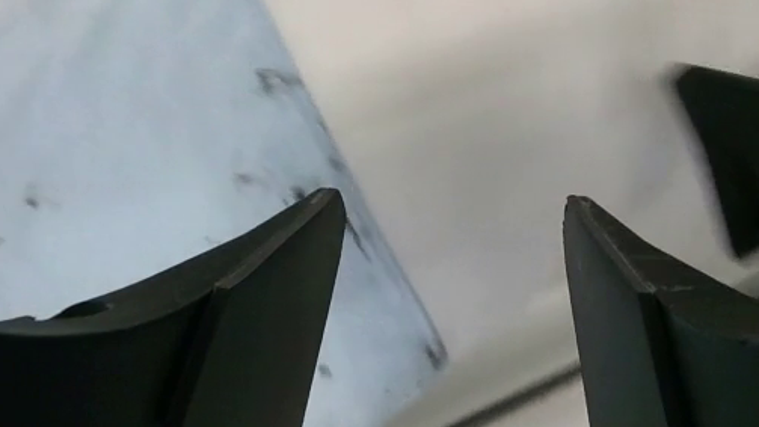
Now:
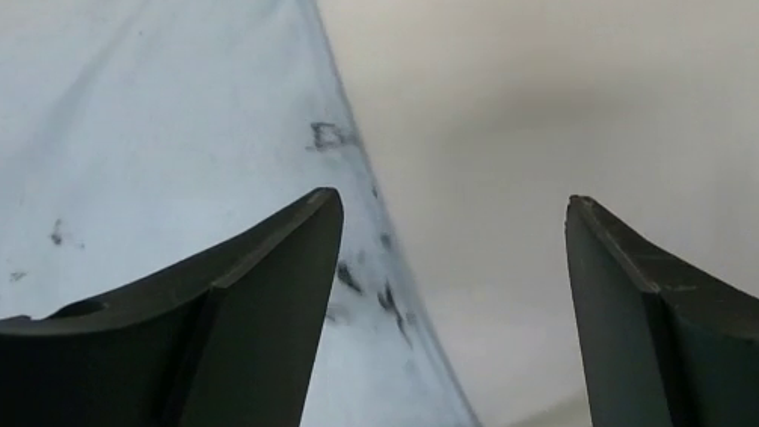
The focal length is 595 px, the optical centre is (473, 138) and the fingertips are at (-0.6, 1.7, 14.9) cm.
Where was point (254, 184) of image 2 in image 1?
[212, 129]
